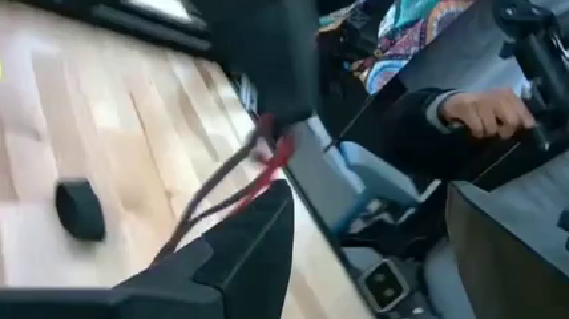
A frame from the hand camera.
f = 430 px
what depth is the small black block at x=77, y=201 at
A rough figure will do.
roughly 31 centimetres
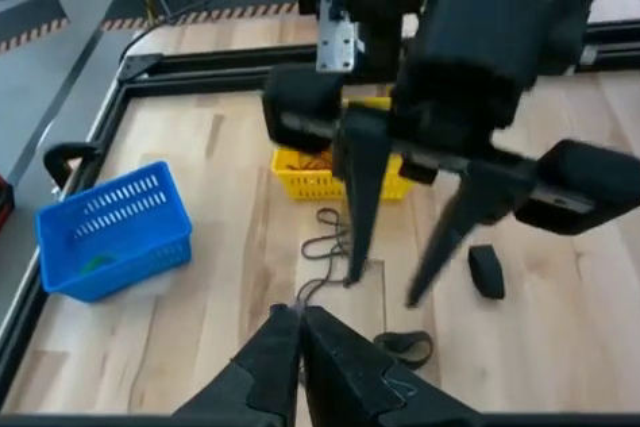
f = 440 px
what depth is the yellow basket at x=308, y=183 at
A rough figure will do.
roughly 47 centimetres
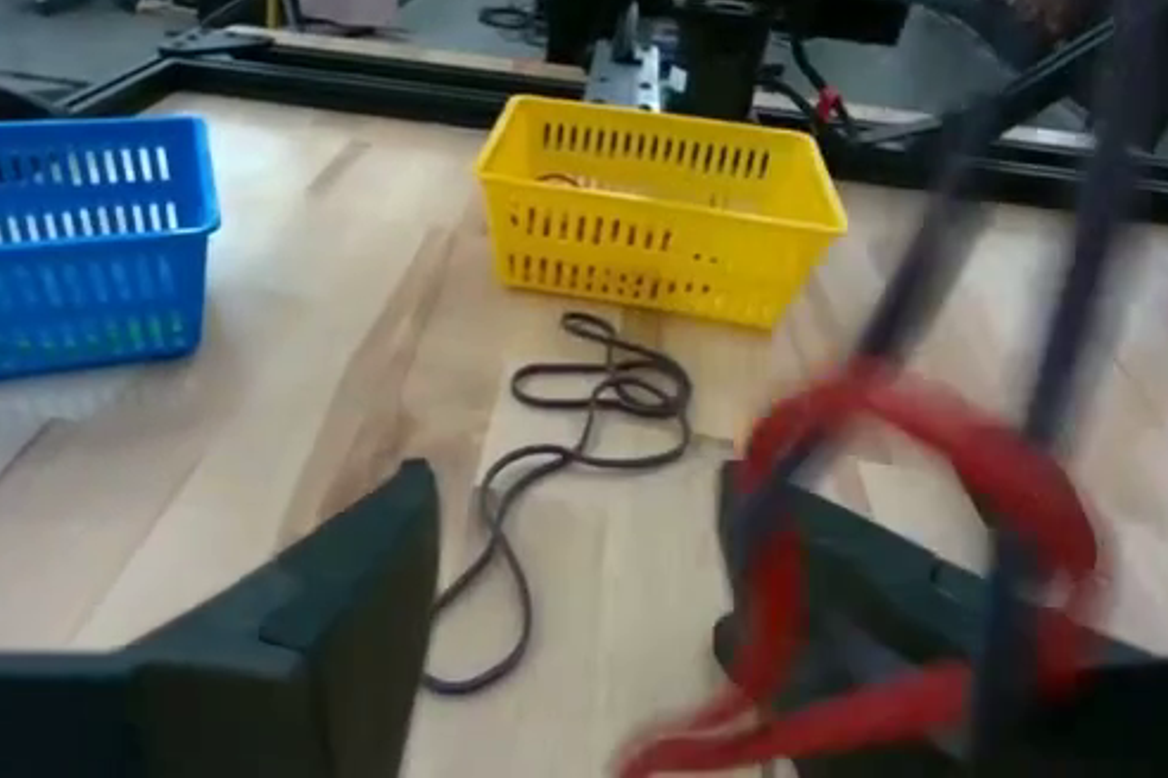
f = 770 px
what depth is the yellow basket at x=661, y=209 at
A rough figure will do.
roughly 31 centimetres
